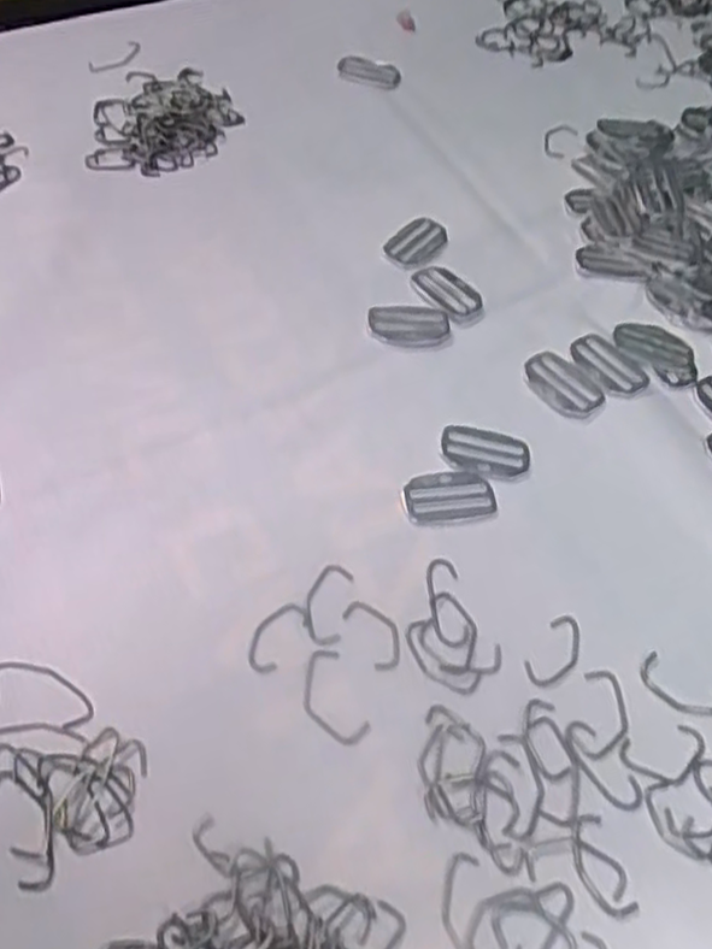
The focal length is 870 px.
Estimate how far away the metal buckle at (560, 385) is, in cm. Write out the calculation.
Endpoints: (532, 356), (592, 412)
True span ≈ 4.5 cm
Apparent span = √((592 - 532)² + (412 - 356)²) = 82 px
Depth = focal length · true span / apparent span = 870 · 4.5 / 82 = 47.7 cm
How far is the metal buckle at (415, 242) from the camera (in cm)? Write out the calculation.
Endpoints: (395, 263), (440, 223)
True span ≈ 3.8 cm
Apparent span = √((440 - 395)² + (263 - 223)²) = 60 px
Depth = focal length · true span / apparent span = 870 · 3.8 / 60 = 55.1 cm
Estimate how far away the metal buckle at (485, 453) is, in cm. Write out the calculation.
Endpoints: (440, 441), (530, 464)
True span ≈ 4.8 cm
Apparent span = √((530 - 440)² + (464 - 441)²) = 93 px
Depth = focal length · true span / apparent span = 870 · 4.8 / 93 = 44.9 cm
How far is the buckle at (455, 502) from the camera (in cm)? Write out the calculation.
Endpoints: (404, 503), (493, 492)
True span ≈ 4.5 cm
Apparent span = √((493 - 404)² + (503 - 492)²) = 90 px
Depth = focal length · true span / apparent span = 870 · 4.5 / 90 = 43.5 cm
